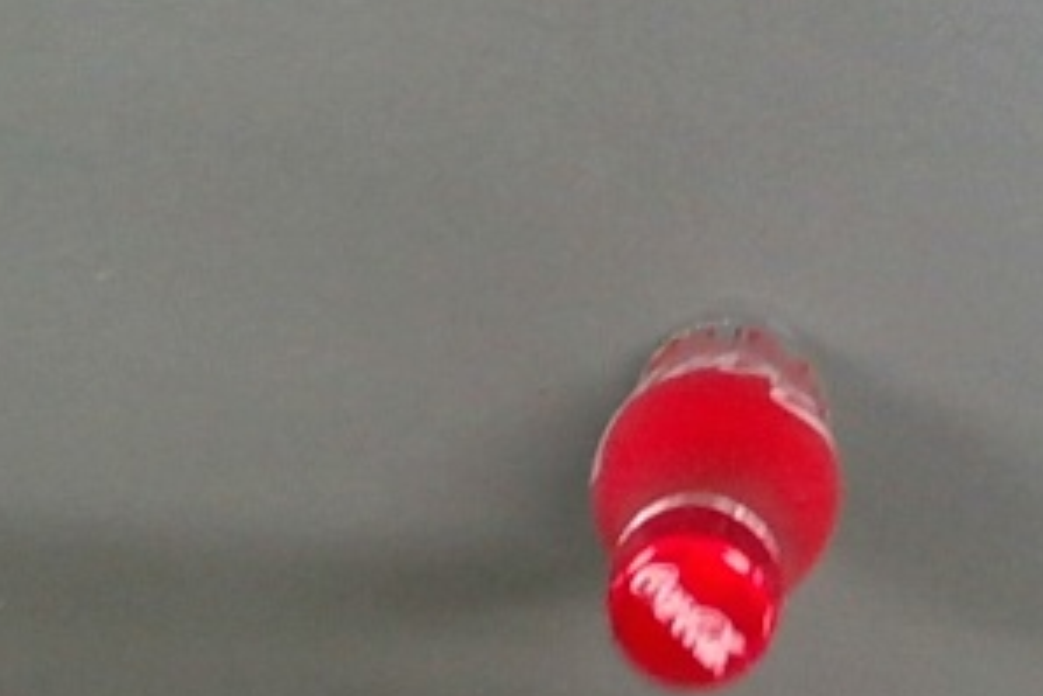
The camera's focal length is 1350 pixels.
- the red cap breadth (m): 0.026
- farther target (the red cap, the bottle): bottle
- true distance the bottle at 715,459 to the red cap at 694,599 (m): 0.042
